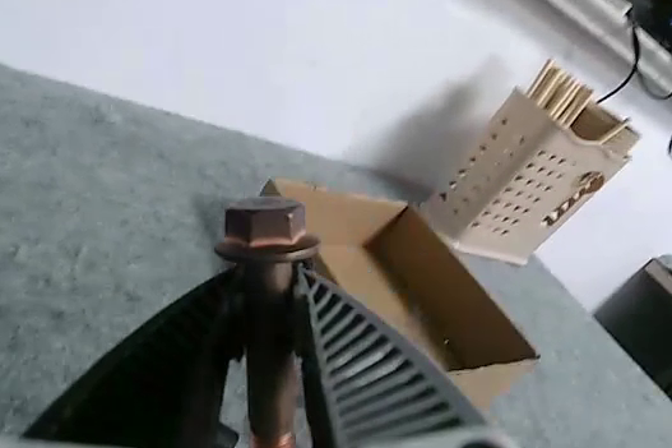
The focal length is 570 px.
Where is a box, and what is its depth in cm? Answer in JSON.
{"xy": [380, 252], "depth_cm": 48.8}
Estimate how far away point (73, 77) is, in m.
0.437
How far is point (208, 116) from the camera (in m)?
0.508
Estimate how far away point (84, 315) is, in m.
0.275
